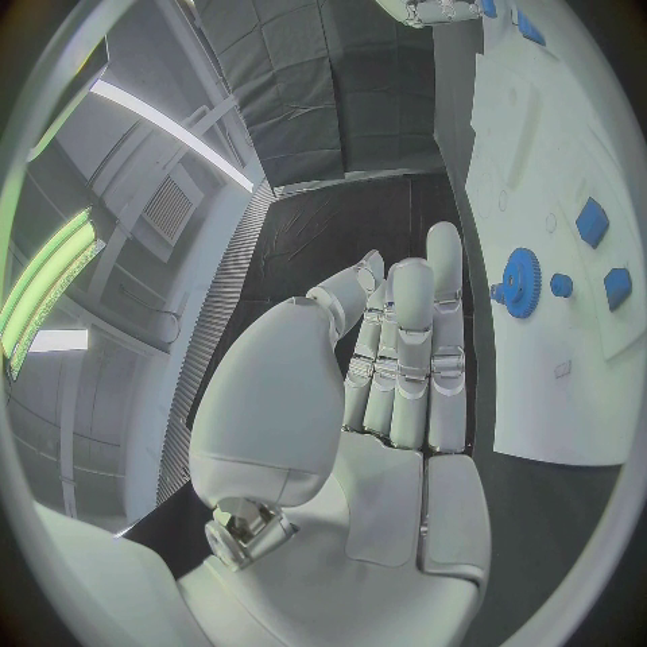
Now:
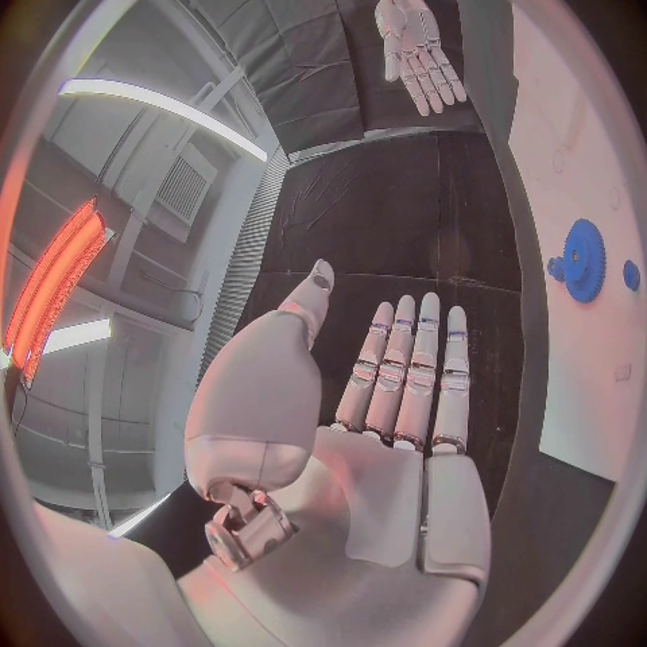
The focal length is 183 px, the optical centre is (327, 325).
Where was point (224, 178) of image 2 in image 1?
[209, 203]
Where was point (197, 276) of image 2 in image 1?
[176, 298]
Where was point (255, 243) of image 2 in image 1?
[236, 270]
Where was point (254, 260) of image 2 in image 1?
[234, 287]
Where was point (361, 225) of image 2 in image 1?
[338, 260]
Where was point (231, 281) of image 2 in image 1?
[210, 305]
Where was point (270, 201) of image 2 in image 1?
[253, 231]
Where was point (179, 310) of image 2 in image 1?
[157, 331]
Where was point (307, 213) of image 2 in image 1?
[288, 246]
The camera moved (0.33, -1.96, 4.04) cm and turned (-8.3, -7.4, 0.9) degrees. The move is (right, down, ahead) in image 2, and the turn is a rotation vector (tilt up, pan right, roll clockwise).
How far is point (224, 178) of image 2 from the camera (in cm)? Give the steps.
In image 1: (209, 203)
Lens distortion: too large to triangulate
Estimated depth: about 179.1 cm
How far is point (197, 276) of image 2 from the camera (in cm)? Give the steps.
In image 1: (176, 298)
Lens distortion: too large to triangulate
Estimated depth: about 155.8 cm
